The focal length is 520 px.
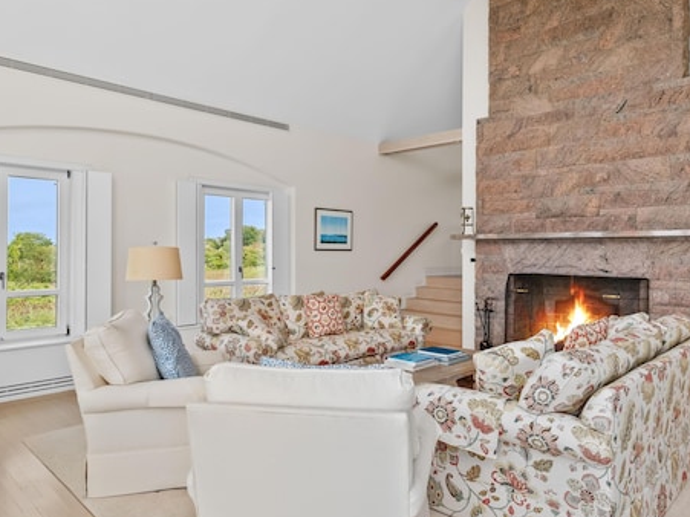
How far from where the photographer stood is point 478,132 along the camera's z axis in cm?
576

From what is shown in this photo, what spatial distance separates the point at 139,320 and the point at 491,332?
3.85m

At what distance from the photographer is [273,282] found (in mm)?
6544

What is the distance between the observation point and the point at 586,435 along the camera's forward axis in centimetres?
189

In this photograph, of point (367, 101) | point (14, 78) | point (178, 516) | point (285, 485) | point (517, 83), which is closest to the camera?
point (285, 485)

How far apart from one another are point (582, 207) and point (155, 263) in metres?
3.96

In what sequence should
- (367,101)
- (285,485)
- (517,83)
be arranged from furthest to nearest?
(367,101), (517,83), (285,485)

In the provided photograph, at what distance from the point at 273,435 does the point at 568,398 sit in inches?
45.5

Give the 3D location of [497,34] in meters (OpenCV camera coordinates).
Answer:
(1.70, -2.49, 5.64)

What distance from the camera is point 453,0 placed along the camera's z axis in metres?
5.90

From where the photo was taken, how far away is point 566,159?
200 inches

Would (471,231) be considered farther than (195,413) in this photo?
Yes

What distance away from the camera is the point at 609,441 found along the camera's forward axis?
1858 mm

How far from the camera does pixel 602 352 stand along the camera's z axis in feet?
7.16

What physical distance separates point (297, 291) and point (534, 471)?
187 inches

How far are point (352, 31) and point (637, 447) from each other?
4947 mm

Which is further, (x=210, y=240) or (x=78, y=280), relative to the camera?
(x=210, y=240)

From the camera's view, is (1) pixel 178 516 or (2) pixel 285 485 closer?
(2) pixel 285 485

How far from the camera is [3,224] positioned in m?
4.59

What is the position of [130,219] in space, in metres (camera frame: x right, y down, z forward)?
(-2.11, -0.39, 5.26)

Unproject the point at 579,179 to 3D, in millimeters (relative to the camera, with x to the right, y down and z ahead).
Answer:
(2321, -780, 4999)

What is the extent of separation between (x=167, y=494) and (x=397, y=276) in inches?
214

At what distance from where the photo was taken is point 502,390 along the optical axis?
7.45 ft
